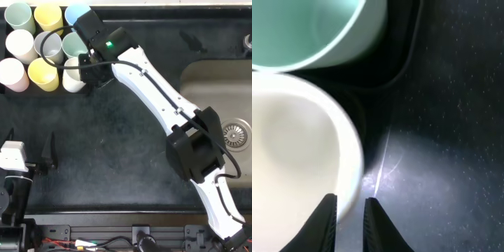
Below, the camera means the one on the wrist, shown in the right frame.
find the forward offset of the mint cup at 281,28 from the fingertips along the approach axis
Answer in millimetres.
68
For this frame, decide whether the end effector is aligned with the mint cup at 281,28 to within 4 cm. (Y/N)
N
